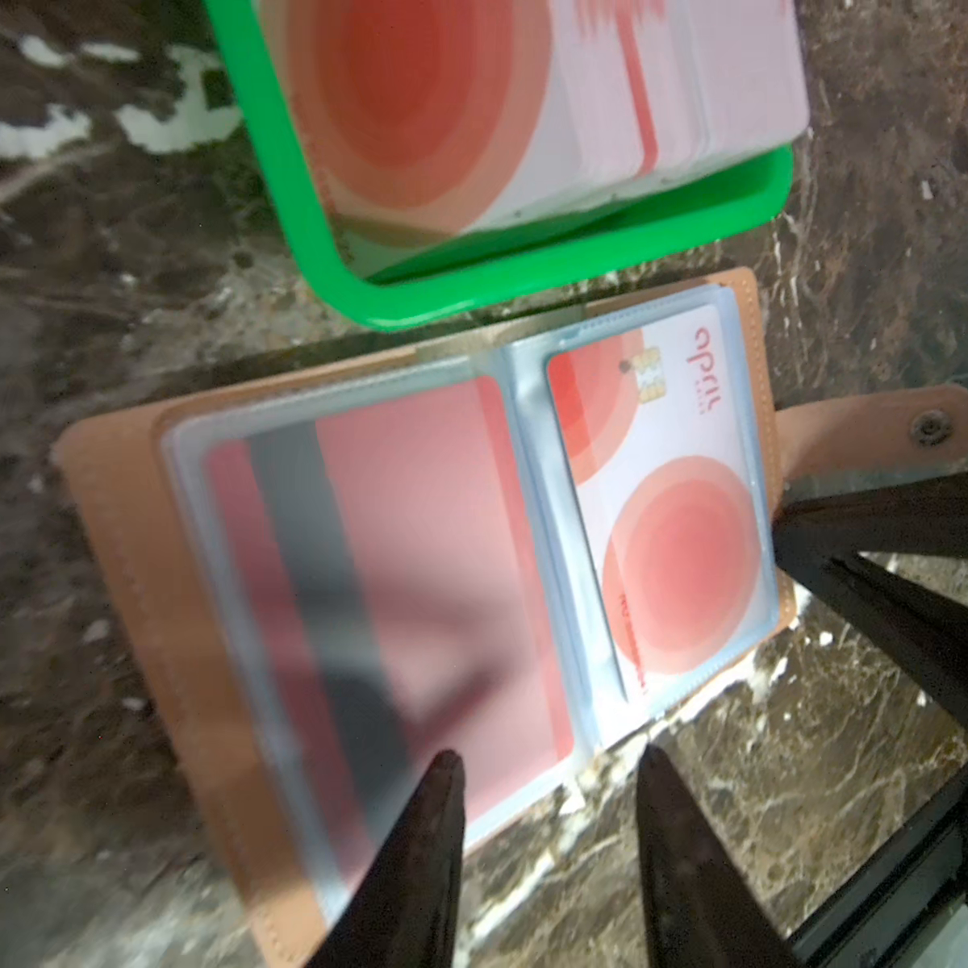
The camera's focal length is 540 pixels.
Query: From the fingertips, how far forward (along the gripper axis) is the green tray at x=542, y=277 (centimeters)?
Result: Around 2.5 cm
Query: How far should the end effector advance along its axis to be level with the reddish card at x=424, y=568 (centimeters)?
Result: Around 2.5 cm
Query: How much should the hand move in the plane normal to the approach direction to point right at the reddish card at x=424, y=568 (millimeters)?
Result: Left by 24 mm, up by 24 mm
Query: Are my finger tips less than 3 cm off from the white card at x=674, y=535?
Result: Nope
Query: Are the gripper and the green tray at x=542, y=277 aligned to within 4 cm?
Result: Nope
